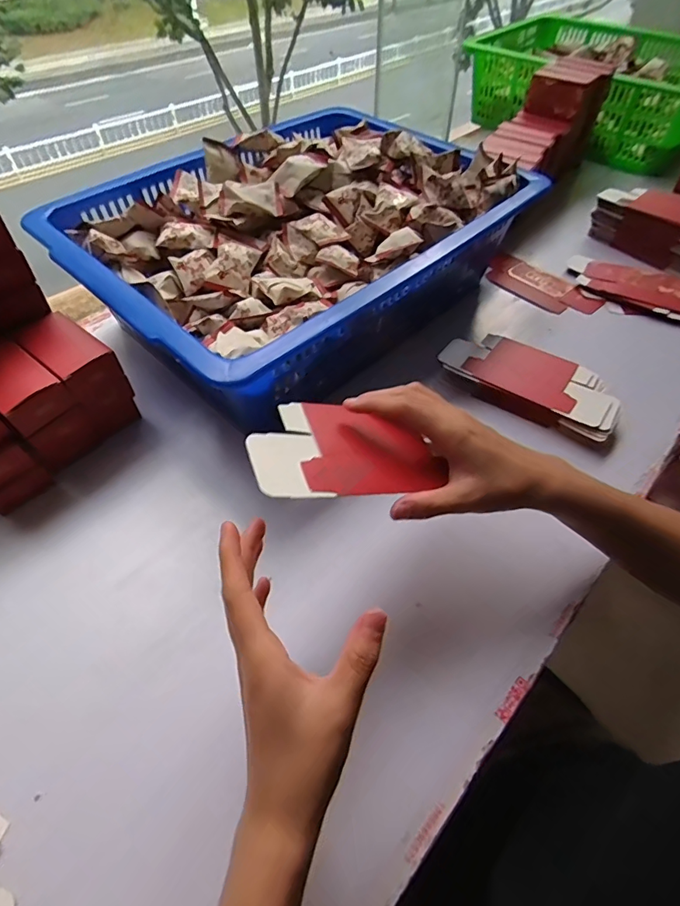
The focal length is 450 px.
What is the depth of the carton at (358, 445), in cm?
29.7
